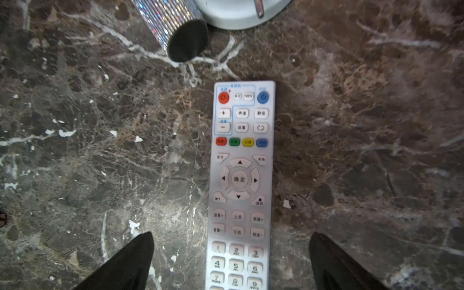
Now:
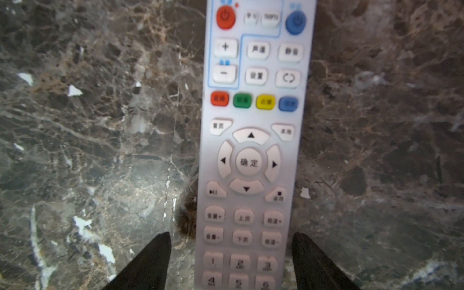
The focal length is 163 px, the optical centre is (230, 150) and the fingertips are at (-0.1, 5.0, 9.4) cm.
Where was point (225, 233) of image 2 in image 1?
[225, 227]
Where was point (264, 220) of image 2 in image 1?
[251, 218]
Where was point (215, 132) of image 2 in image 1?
[218, 161]
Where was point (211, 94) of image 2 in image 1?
[215, 139]
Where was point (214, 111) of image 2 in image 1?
[218, 148]
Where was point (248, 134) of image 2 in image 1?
[238, 161]
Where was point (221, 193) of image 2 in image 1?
[222, 199]
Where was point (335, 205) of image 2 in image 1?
[311, 213]
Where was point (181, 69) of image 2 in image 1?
[200, 123]
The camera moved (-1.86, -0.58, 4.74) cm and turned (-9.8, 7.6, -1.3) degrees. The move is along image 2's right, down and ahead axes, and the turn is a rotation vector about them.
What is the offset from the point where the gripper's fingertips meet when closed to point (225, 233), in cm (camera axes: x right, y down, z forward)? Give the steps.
Match in image 1: (225, 227)
Lens distortion: small
Corrected for the turn = (225, 227) rotated by (9.8, -7.6, 1.3) degrees = (203, 196)
Shift in y = 196 - 233 = -37 px
Pixels from centre = 196 - 150 = 46 px
Depth = (focal length × move down - pixels from centre × move ahead) / shift = (163 × (-0.58) - 46 × 4.74) / (-37) = (-94.54 - 218.04) / (-37) = -312.58 / (-37) = 8.4 cm
Right of the camera ≈ -0.2 cm
Down from the camera ≈ 4.0 cm
Offset = (right, down, depth) - fingertips = (-0.2, 4.0, 8.4) - (-0.1, 5.0, 9.4) = (-0.1, -1.0, -1.0) cm
Between the fingers? maybe
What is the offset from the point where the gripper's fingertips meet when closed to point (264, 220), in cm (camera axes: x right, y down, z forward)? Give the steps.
Match in image 1: (251, 218)
Lens distortion: small
Corrected for the turn = (251, 218) rotated by (9.8, -7.6, 1.3) degrees = (228, 187)
Shift in x = 228 - 264 = -36 px
Pixels from centre = 228 - 230 = -2 px
Depth = (focal length × move right - pixels from centre × move ahead) / shift = (163 × (-1.86) - (-2) × 4.74) / (-36) = (-303.18 - (-9.48)) / (-36) = -293.7 / (-36) = 8.2 cm
Right of the camera ≈ 1.7 cm
Down from the camera ≈ 3.3 cm
Offset = (right, down, depth) - fingertips = (1.7, 3.3, 8.2) - (-0.1, 5.0, 9.4) = (1.8, -1.7, -1.2) cm
Between the fingers? no
